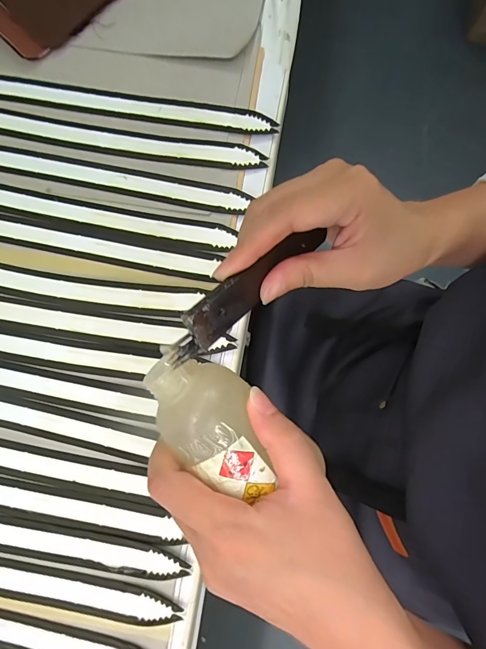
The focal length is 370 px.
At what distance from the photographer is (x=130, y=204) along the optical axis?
461mm

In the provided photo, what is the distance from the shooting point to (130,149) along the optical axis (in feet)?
1.55

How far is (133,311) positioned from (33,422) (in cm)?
16.6

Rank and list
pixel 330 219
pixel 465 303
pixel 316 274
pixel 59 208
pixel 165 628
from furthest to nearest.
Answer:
pixel 59 208 > pixel 165 628 > pixel 465 303 > pixel 316 274 > pixel 330 219

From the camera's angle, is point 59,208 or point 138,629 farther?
point 59,208

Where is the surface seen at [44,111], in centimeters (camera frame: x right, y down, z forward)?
(-25.6, -27.5, 48.3)

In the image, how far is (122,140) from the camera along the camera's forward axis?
1.557ft

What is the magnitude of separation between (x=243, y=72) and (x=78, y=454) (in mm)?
511

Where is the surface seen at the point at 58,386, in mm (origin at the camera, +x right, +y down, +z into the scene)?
(-210, 70, 426)

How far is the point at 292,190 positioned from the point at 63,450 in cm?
37.7

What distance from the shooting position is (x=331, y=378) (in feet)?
1.62

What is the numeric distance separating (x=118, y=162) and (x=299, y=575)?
47.2 cm

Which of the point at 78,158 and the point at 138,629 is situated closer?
the point at 138,629

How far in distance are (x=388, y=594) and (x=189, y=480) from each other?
11.6 cm

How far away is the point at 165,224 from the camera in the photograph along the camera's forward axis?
0.45 metres

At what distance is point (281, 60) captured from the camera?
0.50m

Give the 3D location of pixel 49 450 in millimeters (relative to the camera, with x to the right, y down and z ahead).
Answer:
(-214, 139, 414)

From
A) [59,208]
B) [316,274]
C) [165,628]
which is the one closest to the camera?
[316,274]

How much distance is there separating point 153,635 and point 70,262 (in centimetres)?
41.0

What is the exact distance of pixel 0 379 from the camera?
428 millimetres

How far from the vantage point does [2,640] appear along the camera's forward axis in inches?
14.96

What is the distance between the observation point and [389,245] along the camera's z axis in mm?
211

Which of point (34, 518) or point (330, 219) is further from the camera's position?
point (34, 518)
